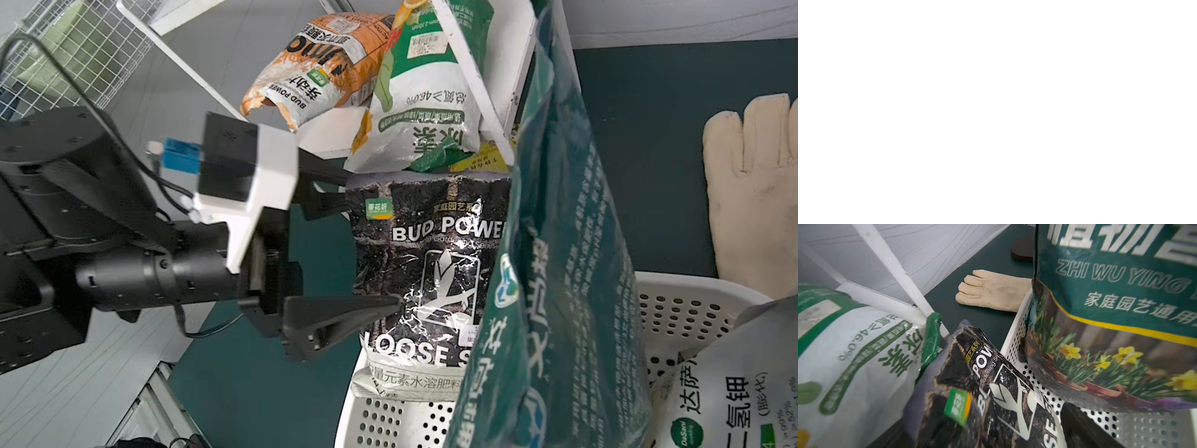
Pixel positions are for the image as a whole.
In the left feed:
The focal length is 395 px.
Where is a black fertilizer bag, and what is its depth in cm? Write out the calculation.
Location: (432, 270)
Endpoints: (428, 179), (428, 401)
Size in pixels = 401 - 179 = 222 px
Physical size ≈ 15.8 cm
Distance from the camera = focal length * physical size / size in pixels = 395 * 15.8 / 222 = 28.1 cm
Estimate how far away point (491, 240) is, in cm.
27.3
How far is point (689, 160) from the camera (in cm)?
43.4
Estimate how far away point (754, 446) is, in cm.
21.3
